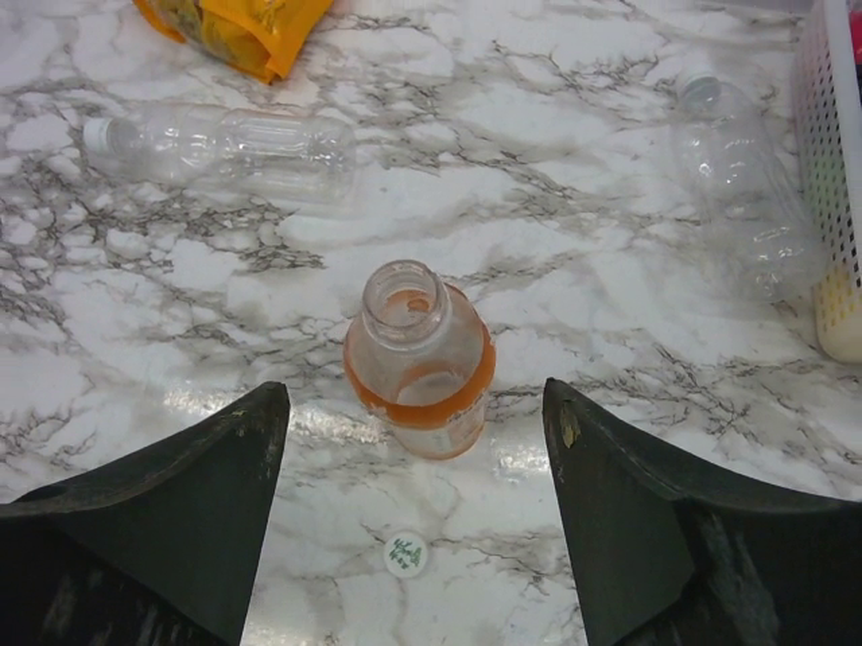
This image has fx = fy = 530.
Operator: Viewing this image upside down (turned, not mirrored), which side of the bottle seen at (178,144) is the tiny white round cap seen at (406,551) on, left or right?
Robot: left
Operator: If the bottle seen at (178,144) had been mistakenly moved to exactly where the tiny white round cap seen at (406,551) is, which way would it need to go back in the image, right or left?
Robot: left
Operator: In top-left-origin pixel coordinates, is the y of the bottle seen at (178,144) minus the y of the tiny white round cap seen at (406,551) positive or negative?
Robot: negative
